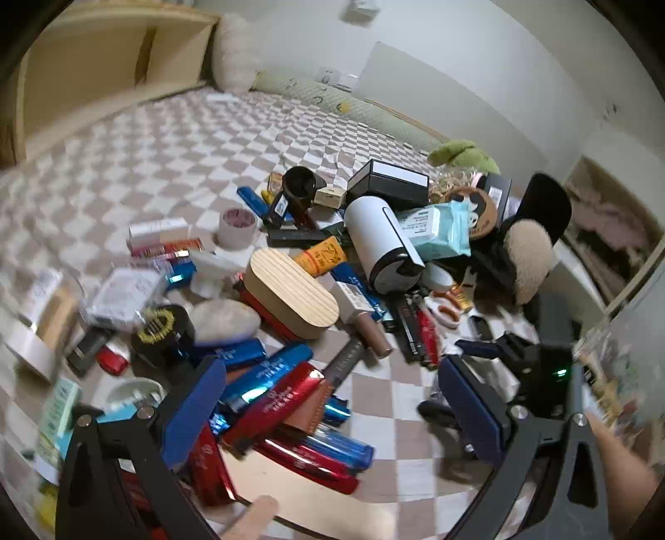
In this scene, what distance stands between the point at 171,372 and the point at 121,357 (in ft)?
0.15

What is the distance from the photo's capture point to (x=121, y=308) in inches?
5.46

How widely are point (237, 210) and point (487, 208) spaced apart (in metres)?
0.34

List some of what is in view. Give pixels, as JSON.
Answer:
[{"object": "white wall", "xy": [477, 63]}]

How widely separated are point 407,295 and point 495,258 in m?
0.19

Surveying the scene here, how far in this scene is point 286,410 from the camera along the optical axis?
147 millimetres

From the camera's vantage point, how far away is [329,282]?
0.28 meters

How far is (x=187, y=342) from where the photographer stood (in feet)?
0.49

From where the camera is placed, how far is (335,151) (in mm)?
562

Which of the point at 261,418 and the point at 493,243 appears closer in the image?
the point at 261,418

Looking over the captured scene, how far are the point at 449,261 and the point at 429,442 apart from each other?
270 mm

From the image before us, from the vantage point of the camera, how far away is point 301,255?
268 mm

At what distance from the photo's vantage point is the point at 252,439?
0.13 metres

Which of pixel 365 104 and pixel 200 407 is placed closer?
pixel 200 407

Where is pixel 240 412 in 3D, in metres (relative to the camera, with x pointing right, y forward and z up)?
(-0.057, 0.140, -0.081)

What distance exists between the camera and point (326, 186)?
0.34m

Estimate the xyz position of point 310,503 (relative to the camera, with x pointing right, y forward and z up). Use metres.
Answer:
(-0.013, 0.116, -0.137)
